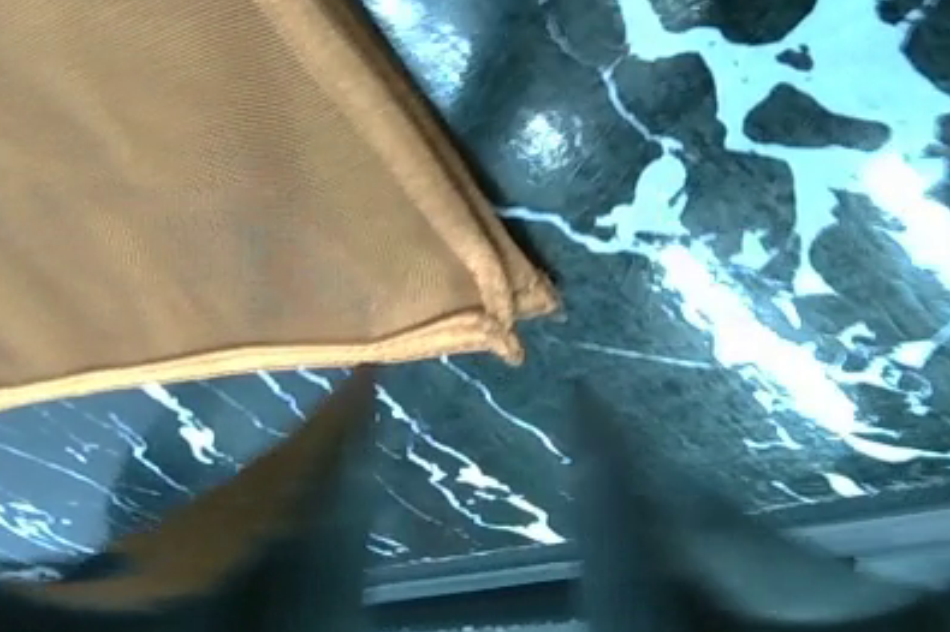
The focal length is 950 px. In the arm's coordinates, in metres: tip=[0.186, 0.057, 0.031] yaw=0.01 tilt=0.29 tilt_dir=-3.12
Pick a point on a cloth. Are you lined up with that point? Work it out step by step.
Cloth: pixel (61, 126)
Spot straight below the gripper: (500, 306)
Gap right in the image ≈ -0.080 m
Gap up in the image ≈ 0.020 m
Image right, in the arm's axes = (cos(yaw), sin(yaw)) = (cos(0.01), sin(0.01)) = (1.000, 0.010)
Image up, in the arm's axes = (-sin(yaw), cos(yaw)) = (-0.010, 1.000)
Move = gap right * image right + gap up * image up = -0.080 * (1.000, 0.010) + 0.020 * (-0.010, 1.000) = (-0.080, 0.019) m
Goal = tip + move = (0.186, 0.057) + (-0.080, 0.019) = (0.106, 0.076) m
Distance to move = sqrt((-0.080)^2 + 0.019^2) = 0.082 m
Lined up (within 0.02 m)? 0.082 >= 0.02, so no
